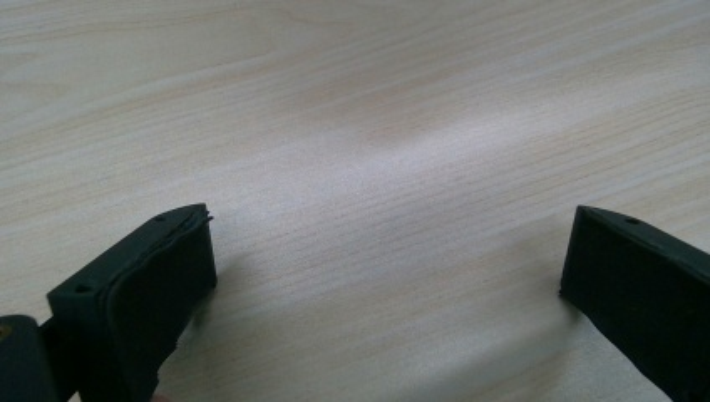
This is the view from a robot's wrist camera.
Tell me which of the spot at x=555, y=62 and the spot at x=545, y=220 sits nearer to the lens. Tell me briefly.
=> Closer: the spot at x=545, y=220
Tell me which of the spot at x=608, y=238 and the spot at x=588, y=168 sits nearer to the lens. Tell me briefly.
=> Closer: the spot at x=608, y=238
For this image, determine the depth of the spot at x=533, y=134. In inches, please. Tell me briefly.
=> Around 4.7 in.
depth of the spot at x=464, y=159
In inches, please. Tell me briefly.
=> About 4.5 in from the camera.
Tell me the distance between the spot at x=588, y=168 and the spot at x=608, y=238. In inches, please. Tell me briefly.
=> It comes to 2.0 in.
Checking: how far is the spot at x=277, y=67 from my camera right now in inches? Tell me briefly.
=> Roughly 5.2 in from the viewpoint.
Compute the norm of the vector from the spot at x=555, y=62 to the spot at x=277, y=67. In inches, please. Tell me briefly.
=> ~4.0 in
